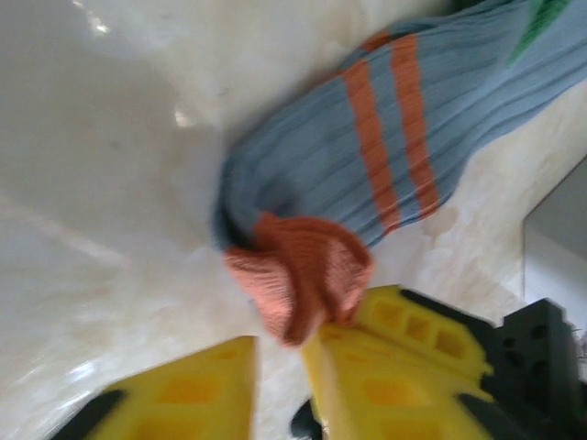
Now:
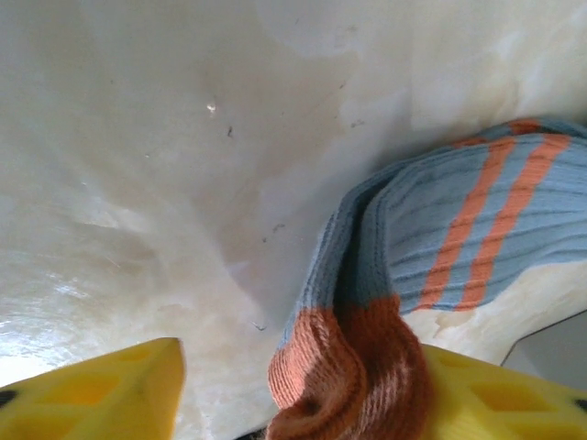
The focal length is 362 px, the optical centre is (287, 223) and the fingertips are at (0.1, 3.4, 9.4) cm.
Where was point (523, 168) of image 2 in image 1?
[393, 77]
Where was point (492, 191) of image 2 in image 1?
[379, 108]
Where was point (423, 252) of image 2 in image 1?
[351, 185]
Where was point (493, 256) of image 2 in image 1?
[426, 158]
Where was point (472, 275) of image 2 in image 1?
[416, 182]
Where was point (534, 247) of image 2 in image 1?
[461, 134]
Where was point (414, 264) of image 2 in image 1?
[351, 197]
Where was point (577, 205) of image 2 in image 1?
[471, 82]
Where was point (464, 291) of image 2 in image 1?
[418, 199]
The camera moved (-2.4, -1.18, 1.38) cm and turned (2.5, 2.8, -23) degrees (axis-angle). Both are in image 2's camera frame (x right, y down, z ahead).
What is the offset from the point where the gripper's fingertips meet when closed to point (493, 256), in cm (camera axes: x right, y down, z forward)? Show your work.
In image 1: (426, 158)
Lens distortion: small
Without the rotation = (426, 158) rotated by (-2.5, -2.8, 23) degrees = (417, 229)
Shift in x = 417 − 493 = -76 px
Pixels from centre = 417 − 287 = 130 px
Depth = (focal length × move right − pixels from centre × move ahead) / shift = (362 × (-2.4) − 130 × 1.38) / (-76) = (-868.8 − 179.4) / (-76) = -1048.2 / (-76) = 13.8 cm
Right of the camera ≈ 8.0 cm
Down from the camera ≈ 1.3 cm
Offset = (right, down, depth) − fingertips = (8.0, 1.3, 13.8) − (0.1, 3.4, 9.4) = (7.9, -2.1, 4.4) cm
If I closed now, would that point be between the fingertips? no
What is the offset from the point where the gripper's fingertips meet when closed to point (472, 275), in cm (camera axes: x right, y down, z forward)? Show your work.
In image 1: (416, 182)
Lens distortion: small
Without the rotation = (416, 182) rotated by (-2.5, -2.8, 23) degrees = (399, 247)
Shift in x = 399 − 472 = -73 px
Pixels from centre = 399 − 287 = 112 px
Depth = (focal length × move right − pixels from centre × move ahead) / shift = (362 × (-2.4) − 112 × 1.38) / (-73) = (-868.8 − 154.56) / (-73) = -1023.36 / (-73) = 14.0 cm
Right of the camera = (x − centre x) × depth / focal length = (472 − 287) × 14.0 / 362 = 7.2 cm
Down from the camera = (y − centre y) × depth / focal length = (275 − 223) × 14.0 / 362 = 2.0 cm
Offset = (right, down, depth) − fingertips = (7.2, 2.0, 14.0) − (0.1, 3.4, 9.4) = (7.1, -1.4, 4.6) cm
If I closed now, would that point be between the fingertips? no
